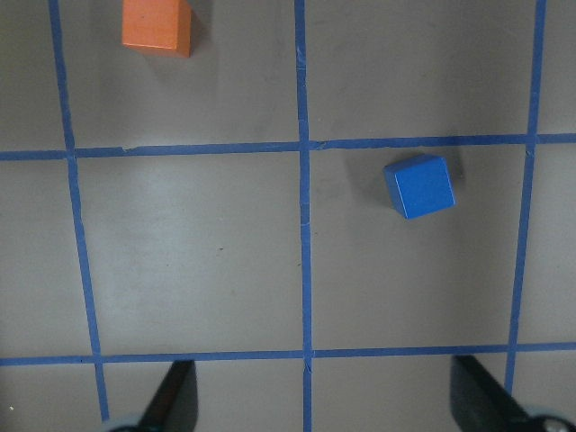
(1) From the tips of the fingers, how far forward along the approach axis is the blue block?
(A) 0.129 metres
(B) 0.037 metres
(C) 0.069 metres
(D) 0.242 metres
Solution: D
(2) In this wrist-cam shot, is the blue block on the left or the right side of the fingers?
(A) right
(B) left
Solution: A
(3) Does the hand have to go higher or lower in its camera image to point at the blue block?
(A) down
(B) up
Solution: B
